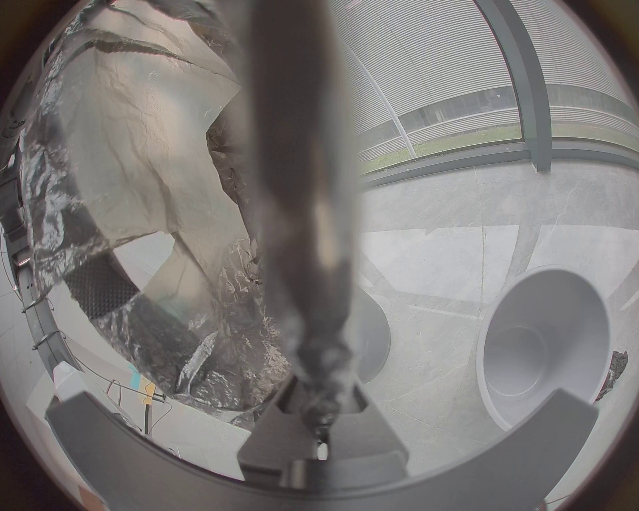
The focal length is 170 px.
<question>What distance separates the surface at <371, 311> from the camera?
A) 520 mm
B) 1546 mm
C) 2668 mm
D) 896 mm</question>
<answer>A)</answer>
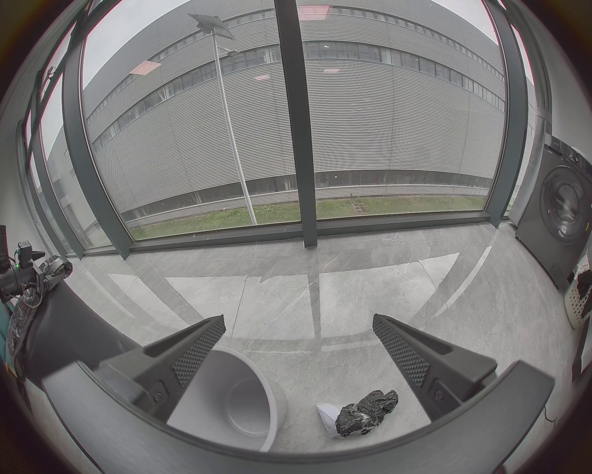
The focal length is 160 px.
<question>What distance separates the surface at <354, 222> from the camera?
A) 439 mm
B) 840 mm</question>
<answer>B)</answer>
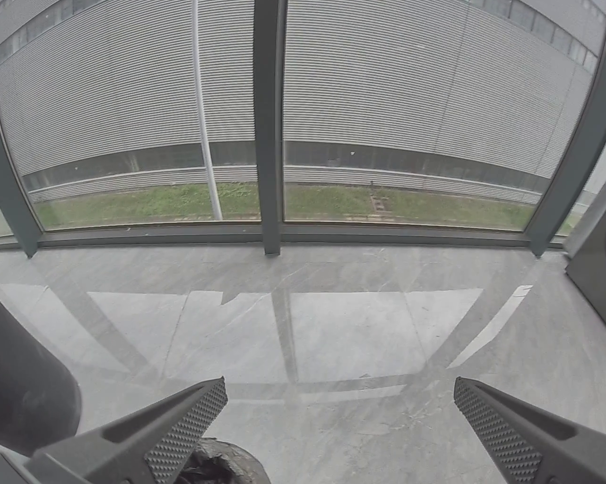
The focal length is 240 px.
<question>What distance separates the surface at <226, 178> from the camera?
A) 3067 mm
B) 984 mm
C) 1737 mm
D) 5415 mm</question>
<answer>B)</answer>
